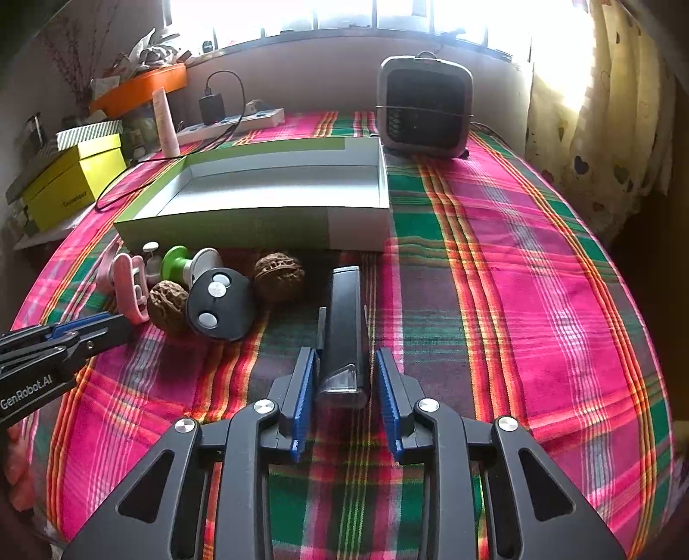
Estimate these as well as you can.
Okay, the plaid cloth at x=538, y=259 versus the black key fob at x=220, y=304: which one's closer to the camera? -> the black key fob
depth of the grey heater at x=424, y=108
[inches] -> 9.8 in
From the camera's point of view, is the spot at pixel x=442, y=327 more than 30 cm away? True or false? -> false
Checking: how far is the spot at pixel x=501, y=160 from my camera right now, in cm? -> 32.4 cm
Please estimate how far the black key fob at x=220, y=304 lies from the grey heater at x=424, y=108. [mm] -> 298 mm
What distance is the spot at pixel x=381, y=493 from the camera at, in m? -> 0.087 m
